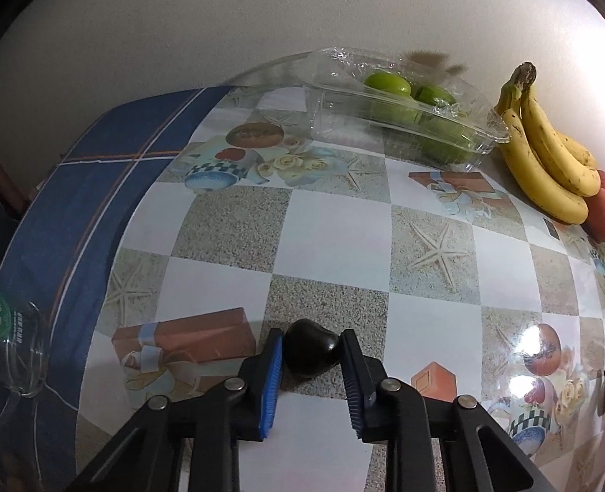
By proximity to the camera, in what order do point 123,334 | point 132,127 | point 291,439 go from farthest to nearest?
point 132,127
point 123,334
point 291,439

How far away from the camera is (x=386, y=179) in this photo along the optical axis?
18.5cm

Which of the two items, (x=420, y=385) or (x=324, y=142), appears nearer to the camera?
(x=420, y=385)

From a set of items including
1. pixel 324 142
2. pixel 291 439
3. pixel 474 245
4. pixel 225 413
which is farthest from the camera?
pixel 324 142

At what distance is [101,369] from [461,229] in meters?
0.264

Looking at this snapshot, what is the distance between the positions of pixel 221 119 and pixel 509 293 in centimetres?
30.0

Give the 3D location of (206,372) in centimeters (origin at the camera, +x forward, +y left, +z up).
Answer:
(11.6, 5.1, -6.5)

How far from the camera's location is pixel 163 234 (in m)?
0.158

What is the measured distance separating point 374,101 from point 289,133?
0.081 meters

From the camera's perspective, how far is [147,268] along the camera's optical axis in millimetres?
145

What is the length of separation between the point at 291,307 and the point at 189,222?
9.1cm

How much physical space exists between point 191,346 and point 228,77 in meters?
0.328

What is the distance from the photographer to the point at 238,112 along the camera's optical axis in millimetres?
242

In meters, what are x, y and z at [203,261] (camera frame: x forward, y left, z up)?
(0.148, 0.060, -0.009)

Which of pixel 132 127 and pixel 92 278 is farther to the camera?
pixel 132 127

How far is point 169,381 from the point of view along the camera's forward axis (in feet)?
0.368

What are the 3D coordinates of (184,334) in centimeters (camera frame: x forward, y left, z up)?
(12.6, 6.6, -4.8)

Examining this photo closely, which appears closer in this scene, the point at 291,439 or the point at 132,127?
the point at 291,439

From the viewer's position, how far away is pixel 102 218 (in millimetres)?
173

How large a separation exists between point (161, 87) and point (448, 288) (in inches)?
17.20

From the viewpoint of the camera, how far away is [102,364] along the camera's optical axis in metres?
0.113

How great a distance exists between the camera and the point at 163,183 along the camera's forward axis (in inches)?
7.24

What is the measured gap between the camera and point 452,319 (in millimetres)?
129
